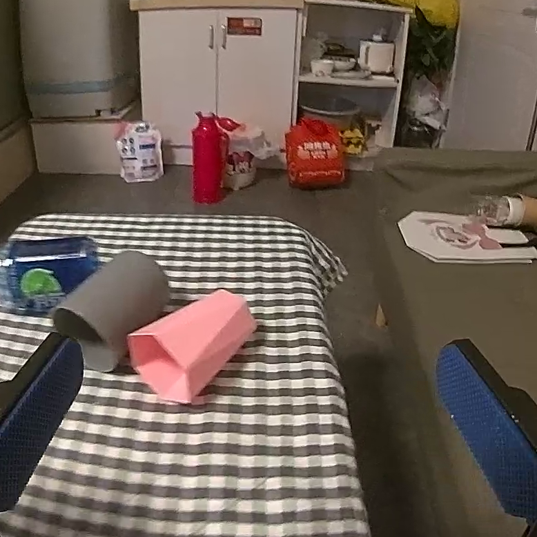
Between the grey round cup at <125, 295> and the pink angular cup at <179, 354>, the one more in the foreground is the pink angular cup.
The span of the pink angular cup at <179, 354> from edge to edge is 5.9cm.
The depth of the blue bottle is 36.6cm.
